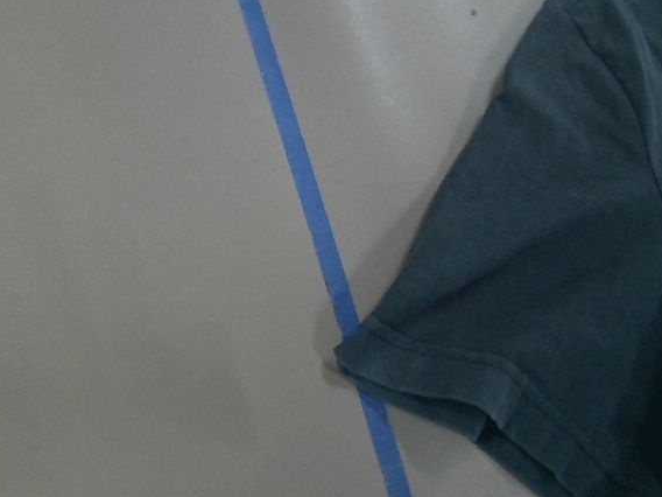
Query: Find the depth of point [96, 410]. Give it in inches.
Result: about 8.3 inches
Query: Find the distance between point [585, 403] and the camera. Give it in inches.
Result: about 10.1 inches
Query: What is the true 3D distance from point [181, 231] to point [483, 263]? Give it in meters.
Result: about 0.139 meters
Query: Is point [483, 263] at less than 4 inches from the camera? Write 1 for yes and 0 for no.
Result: 0
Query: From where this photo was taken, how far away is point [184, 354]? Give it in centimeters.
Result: about 22.3 centimeters
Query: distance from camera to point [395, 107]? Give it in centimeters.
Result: about 27.0 centimeters
